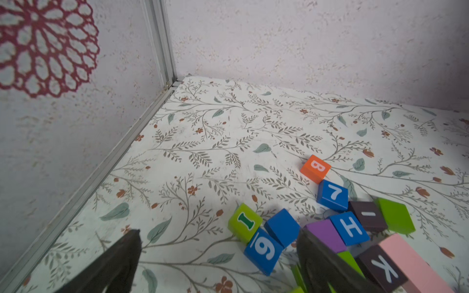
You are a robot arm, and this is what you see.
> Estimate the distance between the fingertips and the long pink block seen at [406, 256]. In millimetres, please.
About 200 millimetres from the long pink block seen at [406, 256].
